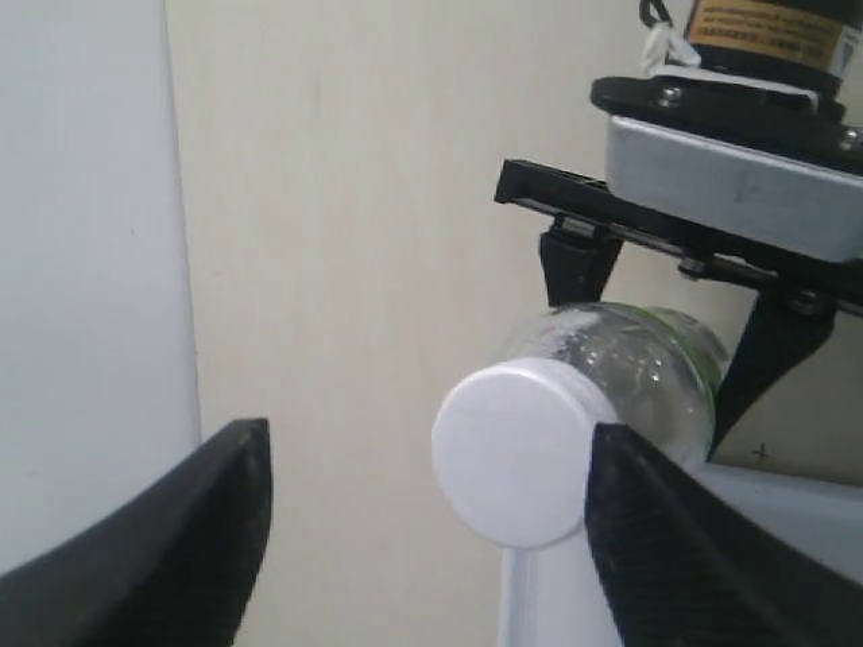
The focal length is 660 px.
If a divider is placed between the bottle seen at (526, 437) and the label seen at (813, 41), on which side of it in the image does the bottle seen at (526, 437) end up, left or right?
Answer:
Left.
Would an on-camera flash light the bottle seen at (526, 437) more strongly than the label seen at (813, 41)?
Answer:
Yes.
Sliding the bottle seen at (526, 437) straight sideways in the image until it meets the label seen at (813, 41), which direction would it travel: right or left?
Answer:
Right.
First claim: the bottle seen at (526, 437) is nearer the camera than the label seen at (813, 41). Second claim: the label seen at (813, 41) is nearer the camera than the bottle seen at (526, 437). Which is true, the first claim or the second claim?
Answer:
The first claim.
